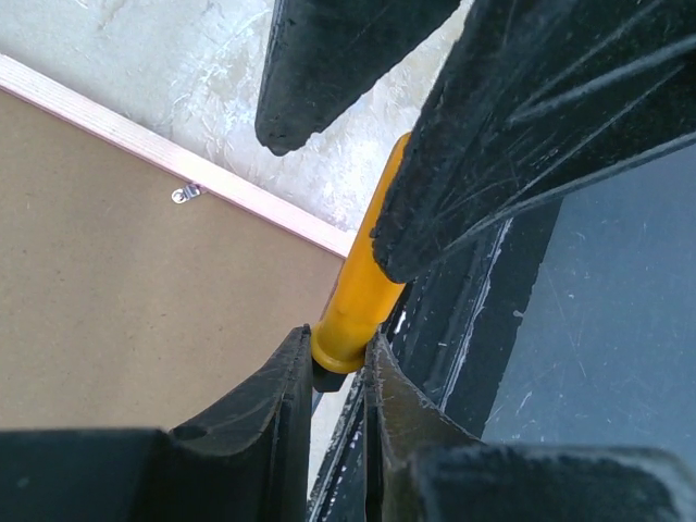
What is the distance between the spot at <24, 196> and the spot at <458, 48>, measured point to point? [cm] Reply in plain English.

Straight-line distance, the spot at <24, 196> to the spot at <458, 48>: 26.6 cm.

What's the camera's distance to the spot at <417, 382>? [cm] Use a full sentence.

The spot at <417, 382> lies at roughly 36.4 cm from the camera.

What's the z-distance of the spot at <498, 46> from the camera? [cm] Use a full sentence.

Along the camera's viewing axis, the spot at <498, 46> is 6.5 cm out.

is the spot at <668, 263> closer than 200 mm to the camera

no

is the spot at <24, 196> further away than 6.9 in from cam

yes

